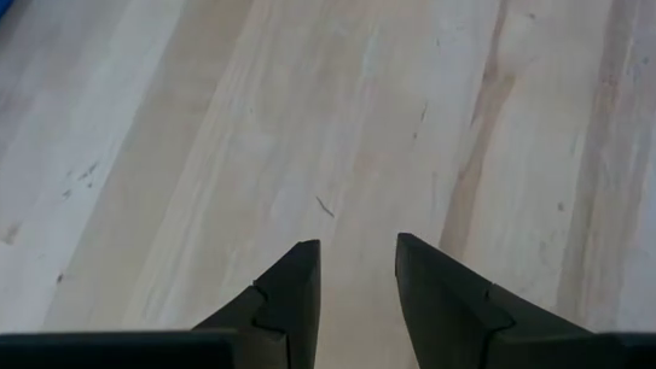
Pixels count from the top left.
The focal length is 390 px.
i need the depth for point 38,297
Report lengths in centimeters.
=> 21 centimeters
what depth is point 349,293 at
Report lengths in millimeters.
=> 174 millimeters
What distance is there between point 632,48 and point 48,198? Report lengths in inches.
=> 12 inches
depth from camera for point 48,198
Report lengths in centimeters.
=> 23 centimeters
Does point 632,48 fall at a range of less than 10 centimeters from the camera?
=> nope
